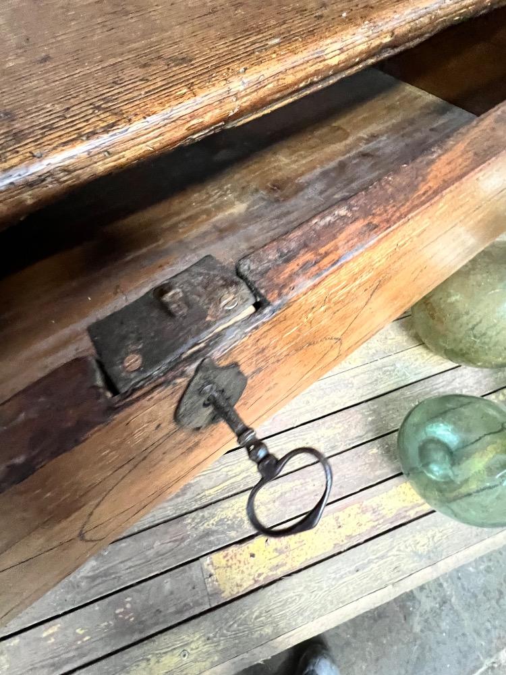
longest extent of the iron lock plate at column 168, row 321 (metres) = 0.07
